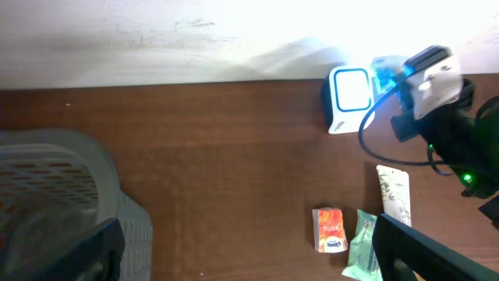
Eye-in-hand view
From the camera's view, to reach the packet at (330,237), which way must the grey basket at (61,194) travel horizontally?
right

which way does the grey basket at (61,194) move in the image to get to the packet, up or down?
down

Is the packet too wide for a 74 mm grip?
no

